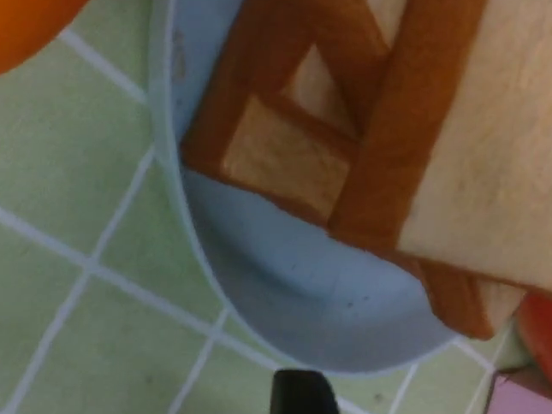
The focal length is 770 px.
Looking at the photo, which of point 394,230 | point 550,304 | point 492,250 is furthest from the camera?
point 550,304

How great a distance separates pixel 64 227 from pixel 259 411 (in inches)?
3.70

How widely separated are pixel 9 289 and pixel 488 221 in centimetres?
10.5

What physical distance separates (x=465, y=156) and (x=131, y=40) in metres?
0.079

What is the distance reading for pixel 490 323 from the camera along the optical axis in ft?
0.671

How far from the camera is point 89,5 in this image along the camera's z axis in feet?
0.560

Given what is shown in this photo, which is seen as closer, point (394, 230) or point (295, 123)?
point (394, 230)

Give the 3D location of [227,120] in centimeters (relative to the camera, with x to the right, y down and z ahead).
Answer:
(-1.1, -2.0, 18.2)

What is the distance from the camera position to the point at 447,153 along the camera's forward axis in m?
0.155

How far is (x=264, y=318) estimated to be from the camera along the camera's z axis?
0.205 m

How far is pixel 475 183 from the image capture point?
16.3 centimetres

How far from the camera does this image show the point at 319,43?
0.168 meters

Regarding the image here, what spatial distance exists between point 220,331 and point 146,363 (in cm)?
2.6

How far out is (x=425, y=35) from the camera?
156 mm

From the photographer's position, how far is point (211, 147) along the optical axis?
18.2 centimetres

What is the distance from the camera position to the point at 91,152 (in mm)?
176

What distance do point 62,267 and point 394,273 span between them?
118mm

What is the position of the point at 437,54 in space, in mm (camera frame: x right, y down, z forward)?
(31, -29, 155)

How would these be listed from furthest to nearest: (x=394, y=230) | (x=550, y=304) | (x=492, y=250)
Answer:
(x=550, y=304)
(x=492, y=250)
(x=394, y=230)

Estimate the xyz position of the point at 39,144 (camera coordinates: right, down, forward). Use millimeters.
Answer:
(-52, -14, 166)

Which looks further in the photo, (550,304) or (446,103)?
(550,304)

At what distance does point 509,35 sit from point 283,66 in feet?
0.149

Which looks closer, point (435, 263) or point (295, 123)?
point (435, 263)
